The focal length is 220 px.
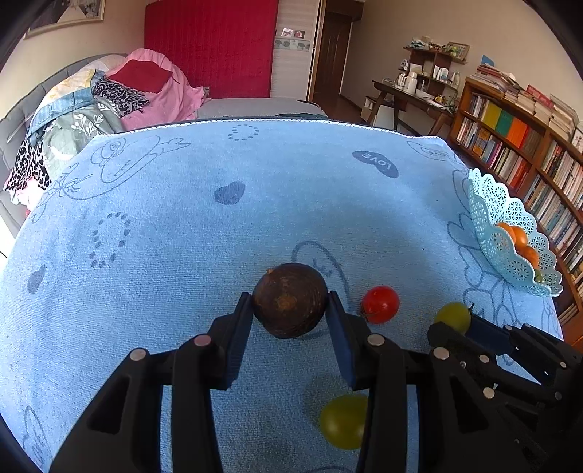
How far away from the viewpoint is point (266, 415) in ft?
0.327

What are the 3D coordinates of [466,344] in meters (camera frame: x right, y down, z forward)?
(0.102, 0.060, 0.088)

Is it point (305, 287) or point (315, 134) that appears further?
point (315, 134)

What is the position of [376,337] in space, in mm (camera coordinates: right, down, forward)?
(34, 38, 77)

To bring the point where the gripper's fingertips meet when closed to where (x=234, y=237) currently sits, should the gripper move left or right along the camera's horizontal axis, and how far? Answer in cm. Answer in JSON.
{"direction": "left", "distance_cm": 4.5}

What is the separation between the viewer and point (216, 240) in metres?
0.175

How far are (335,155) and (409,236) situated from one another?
157 mm

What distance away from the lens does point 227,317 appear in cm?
9.5

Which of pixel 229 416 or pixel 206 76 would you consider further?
pixel 206 76

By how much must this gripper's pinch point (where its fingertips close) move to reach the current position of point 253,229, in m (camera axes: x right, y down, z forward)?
(-0.030, -0.045, 0.058)

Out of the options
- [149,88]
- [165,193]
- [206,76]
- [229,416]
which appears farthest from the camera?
[206,76]

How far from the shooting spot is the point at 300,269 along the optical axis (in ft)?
0.382

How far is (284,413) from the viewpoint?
4.01 inches

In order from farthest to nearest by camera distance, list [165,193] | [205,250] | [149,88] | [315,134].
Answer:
[149,88], [315,134], [165,193], [205,250]

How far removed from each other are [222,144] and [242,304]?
0.824 feet

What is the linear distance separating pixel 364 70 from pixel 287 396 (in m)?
4.578

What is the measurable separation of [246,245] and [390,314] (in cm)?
12.0

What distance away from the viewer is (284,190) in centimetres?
22.7

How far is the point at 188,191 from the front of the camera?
0.208 meters

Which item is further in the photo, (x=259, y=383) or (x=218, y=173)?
(x=218, y=173)

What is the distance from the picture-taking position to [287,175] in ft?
0.805

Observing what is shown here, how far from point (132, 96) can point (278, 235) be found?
1.262 meters

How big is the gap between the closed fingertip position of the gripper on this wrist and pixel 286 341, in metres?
0.030

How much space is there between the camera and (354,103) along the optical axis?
365.6 centimetres

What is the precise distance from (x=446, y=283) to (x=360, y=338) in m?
0.151

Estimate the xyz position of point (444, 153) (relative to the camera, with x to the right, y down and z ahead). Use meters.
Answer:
(0.335, -0.188, 0.371)

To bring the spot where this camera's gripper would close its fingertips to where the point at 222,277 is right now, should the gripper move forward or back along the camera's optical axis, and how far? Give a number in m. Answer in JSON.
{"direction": "forward", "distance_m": 0.025}
